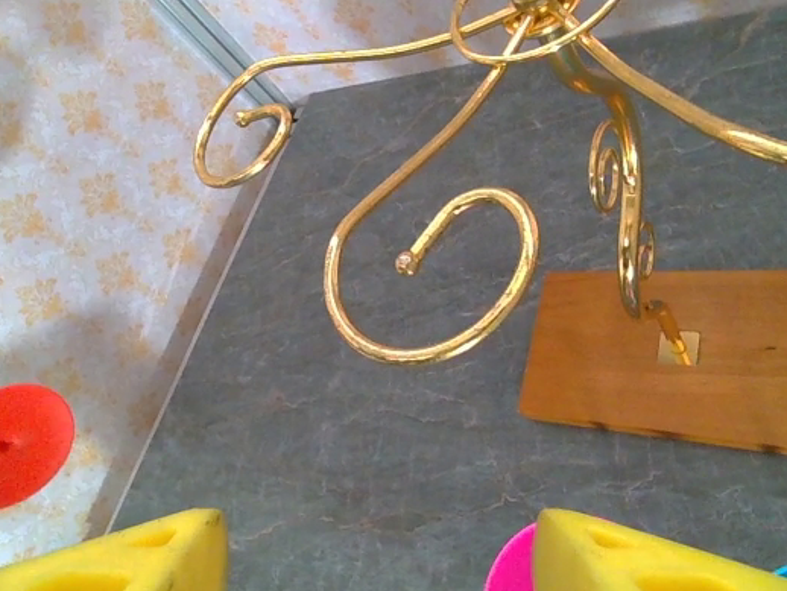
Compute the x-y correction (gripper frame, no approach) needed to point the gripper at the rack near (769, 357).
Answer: The gripper should go 9.7 in right and 4.6 in down.
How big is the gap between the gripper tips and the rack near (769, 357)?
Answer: 14.7 in away.
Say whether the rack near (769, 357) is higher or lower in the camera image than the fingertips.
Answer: In the camera image, the rack near (769, 357) appears higher than the fingertips.
